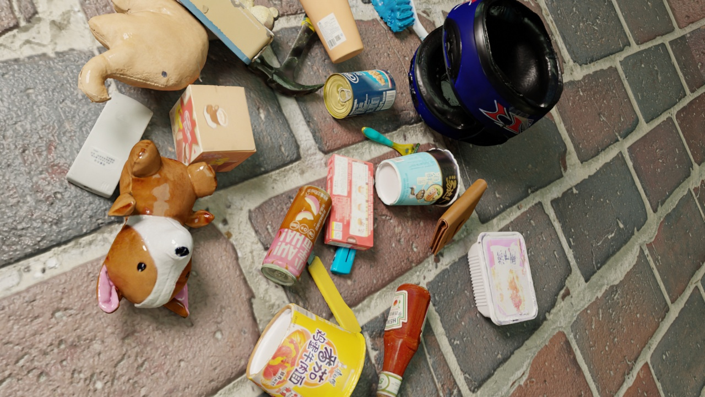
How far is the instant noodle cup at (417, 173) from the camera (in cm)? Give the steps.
Opposite edges: (374, 177), (460, 177)
Physical size parallel to the image plane: about 15.1 cm
Apparent size = 460 - 374 = 86 px
Focal length: about 510 px
Depth = focal length * physical size / apparent size = 510 * 15.1 / 86 = 89.5 cm
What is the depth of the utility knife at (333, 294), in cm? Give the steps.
Opposite edges: (310, 254), (359, 332)
Physical size parallel to the image plane: about 14.3 cm
Apparent size = sqrt((359 - 310)^2 + (332 - 254)^2) = 92 px
Depth = focal length * physical size / apparent size = 510 * 14.3 / 92 = 79.3 cm
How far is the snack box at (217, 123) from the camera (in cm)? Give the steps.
Opposite edges: (214, 85), (215, 171)
Physical size parallel to the image plane: about 11.7 cm
Apparent size = sqrt((215 - 214)^2 + (171 - 85)^2) = 86 px
Depth = focal length * physical size / apparent size = 510 * 11.7 / 86 = 69.4 cm
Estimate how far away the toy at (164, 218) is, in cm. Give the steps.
Opposite edges: (152, 141), (108, 313)
Physical size parallel to the image plane: about 21.3 cm
Apparent size = sqrt((152 - 108)^2 + (313 - 141)^2) = 178 px
Depth = focal length * physical size / apparent size = 510 * 21.3 / 178 = 61.0 cm
